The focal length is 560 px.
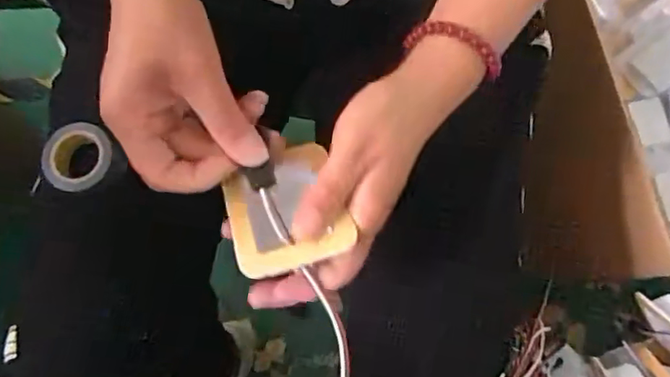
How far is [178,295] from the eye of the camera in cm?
83.2

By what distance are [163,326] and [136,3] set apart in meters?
0.618

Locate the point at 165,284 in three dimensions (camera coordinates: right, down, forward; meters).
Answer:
(-0.253, 0.144, 0.830)

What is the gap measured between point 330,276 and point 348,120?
0.283ft

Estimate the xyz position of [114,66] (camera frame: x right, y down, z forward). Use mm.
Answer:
(-113, -63, 285)

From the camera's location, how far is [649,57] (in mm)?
587

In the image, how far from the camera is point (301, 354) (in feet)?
2.607

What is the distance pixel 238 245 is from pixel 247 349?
539 millimetres

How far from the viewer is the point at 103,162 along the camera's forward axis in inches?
14.76

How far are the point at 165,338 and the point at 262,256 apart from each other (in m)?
0.582

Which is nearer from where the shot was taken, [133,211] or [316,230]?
[316,230]

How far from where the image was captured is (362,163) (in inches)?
11.63

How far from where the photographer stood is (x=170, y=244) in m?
0.845

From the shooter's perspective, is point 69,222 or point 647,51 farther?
point 69,222

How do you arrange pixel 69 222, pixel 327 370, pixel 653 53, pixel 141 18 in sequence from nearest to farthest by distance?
pixel 141 18, pixel 653 53, pixel 327 370, pixel 69 222

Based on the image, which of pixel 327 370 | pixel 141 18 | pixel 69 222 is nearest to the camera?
pixel 141 18

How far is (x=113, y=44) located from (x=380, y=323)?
0.615m

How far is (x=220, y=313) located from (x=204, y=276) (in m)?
0.075

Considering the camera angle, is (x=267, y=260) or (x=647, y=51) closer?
(x=267, y=260)

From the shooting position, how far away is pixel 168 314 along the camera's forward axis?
817 millimetres

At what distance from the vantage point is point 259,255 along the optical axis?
0.963 ft

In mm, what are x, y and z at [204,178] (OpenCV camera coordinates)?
(-70, -6, 298)

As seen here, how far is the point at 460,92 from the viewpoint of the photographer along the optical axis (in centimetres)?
33.6
